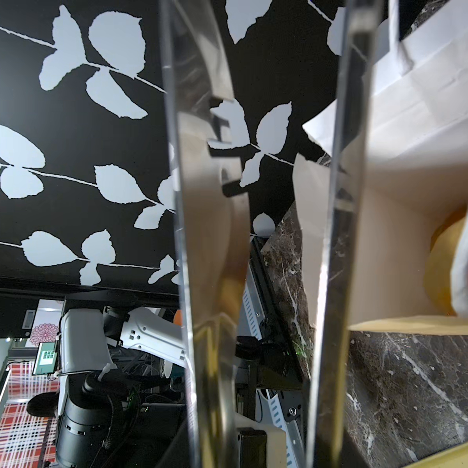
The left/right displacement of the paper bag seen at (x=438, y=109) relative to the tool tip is 10 cm right.
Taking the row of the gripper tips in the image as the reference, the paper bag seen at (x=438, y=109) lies above it.
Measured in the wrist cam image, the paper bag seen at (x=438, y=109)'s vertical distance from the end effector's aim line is 8 cm up.
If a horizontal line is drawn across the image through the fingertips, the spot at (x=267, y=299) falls above it.
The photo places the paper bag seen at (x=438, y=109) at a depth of 15 cm.
